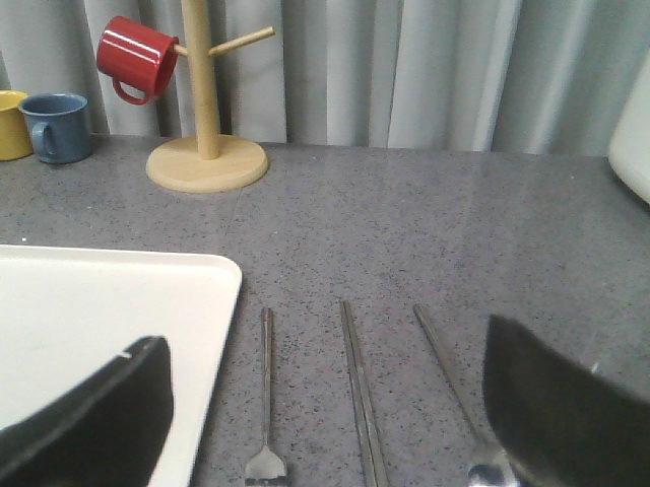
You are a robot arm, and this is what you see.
Question: Would you say the fork at pixel (265, 469) is left or right of the gripper?
Answer: left

Question: With 7.3in more along my pointing direction, would I still be short of the fork at pixel (265, 469)? Reply YES or NO.
Answer: NO.

Question: Is the gripper to the left of the tray at pixel (75, 304) in the image? Reply YES or NO.
Answer: NO.

Question: What distance along the pointing axis separates the jaws from the tray at pixel (75, 304), in inches? Leave out the unit.
Answer: 10.6

Question: In the wrist cam view, is the fork at pixel (265, 469) up or down from where the gripper points, and by how much, in inches?
Answer: down 6.5

